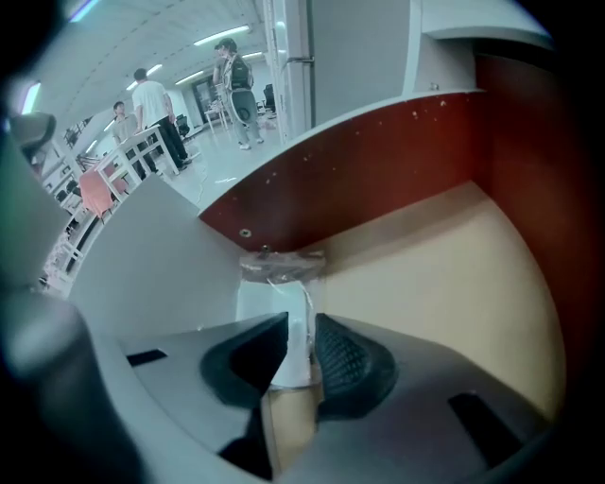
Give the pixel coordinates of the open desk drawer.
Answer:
(444, 274)

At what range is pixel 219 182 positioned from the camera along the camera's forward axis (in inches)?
50.49

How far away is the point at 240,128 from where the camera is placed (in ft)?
4.907

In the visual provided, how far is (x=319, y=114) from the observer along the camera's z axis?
0.965 feet

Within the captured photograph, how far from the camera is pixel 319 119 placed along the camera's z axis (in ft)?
0.997

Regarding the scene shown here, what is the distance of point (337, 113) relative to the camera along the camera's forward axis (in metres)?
0.292

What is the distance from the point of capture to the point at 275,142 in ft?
6.362
